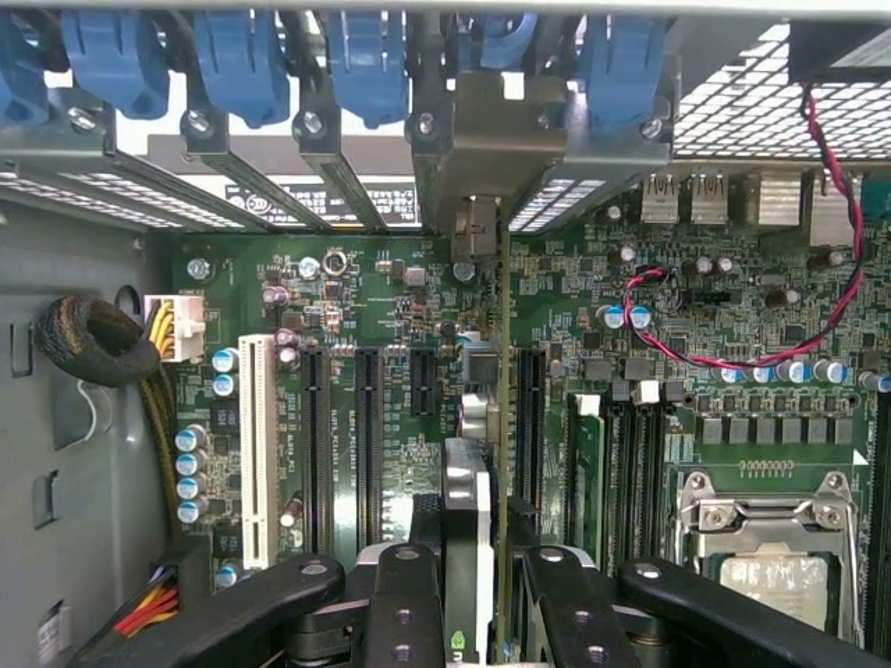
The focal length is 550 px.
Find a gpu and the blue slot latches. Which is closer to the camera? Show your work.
Gpu: pixel (467, 514), depth ~ 12.3 cm
Blue slot latches: pixel (371, 63), depth ~ 8.5 cm
Compare the depths: 8.5 < 12.3
Answer: blue slot latches
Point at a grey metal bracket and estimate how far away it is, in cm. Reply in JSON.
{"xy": [481, 153], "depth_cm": 9.9}
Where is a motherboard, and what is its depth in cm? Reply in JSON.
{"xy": [376, 277], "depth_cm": 20.7}
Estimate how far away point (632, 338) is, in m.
0.210
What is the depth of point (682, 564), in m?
0.214
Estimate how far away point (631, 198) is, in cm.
19.7
